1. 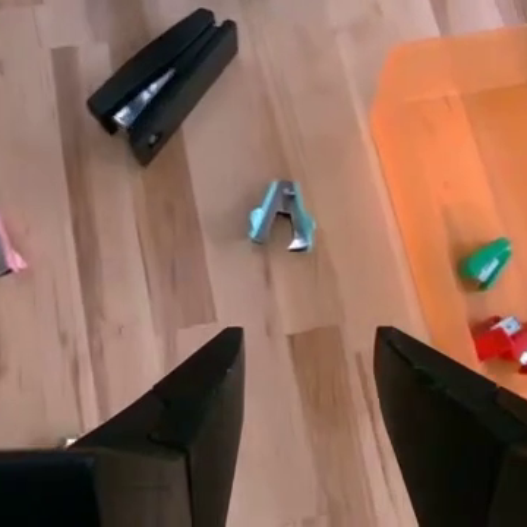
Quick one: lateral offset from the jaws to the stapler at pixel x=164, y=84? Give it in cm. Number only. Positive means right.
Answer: -8.7
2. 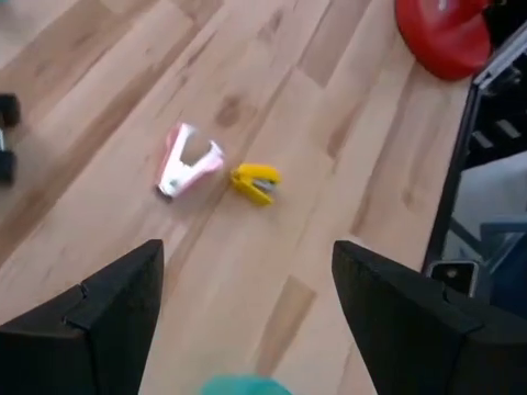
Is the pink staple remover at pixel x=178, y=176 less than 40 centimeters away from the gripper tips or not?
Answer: Yes
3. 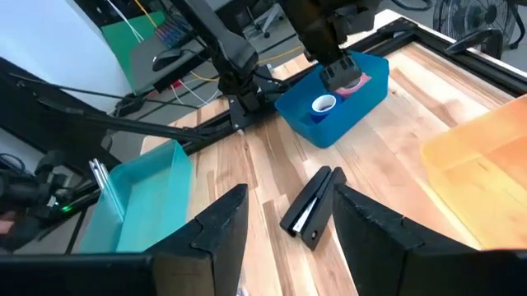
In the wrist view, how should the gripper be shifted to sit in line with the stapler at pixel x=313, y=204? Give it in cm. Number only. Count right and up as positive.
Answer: +5.3, -15.3
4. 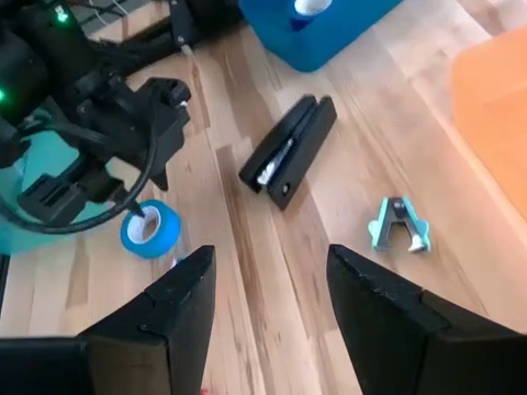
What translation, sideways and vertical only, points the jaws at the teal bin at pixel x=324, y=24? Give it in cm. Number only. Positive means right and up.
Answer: +7.6, +9.6
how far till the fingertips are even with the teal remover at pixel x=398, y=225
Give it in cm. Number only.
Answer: 17.6
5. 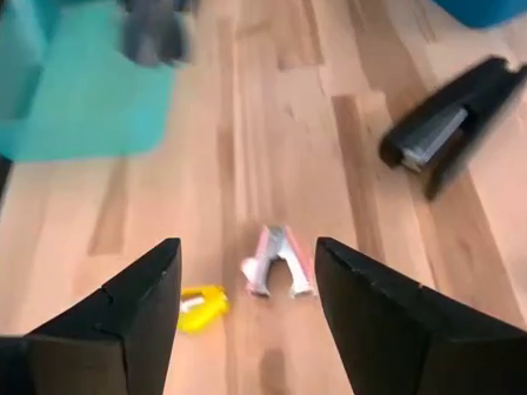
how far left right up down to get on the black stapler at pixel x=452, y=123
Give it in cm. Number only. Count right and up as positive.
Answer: +15.8, +0.3
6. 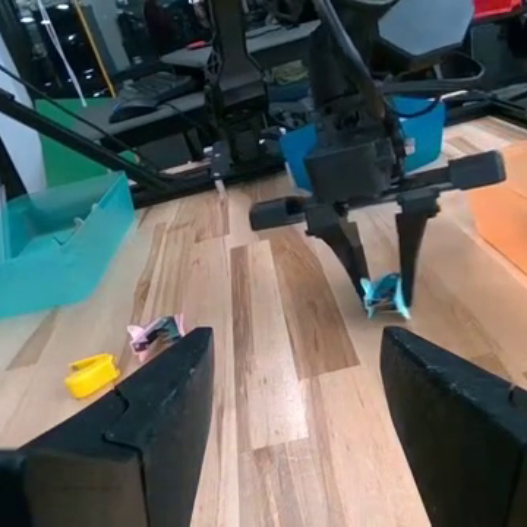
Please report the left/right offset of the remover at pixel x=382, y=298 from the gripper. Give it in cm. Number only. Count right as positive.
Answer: +8.4
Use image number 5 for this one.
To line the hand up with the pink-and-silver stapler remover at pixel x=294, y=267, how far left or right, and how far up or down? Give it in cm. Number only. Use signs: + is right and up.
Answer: +4.1, -8.5
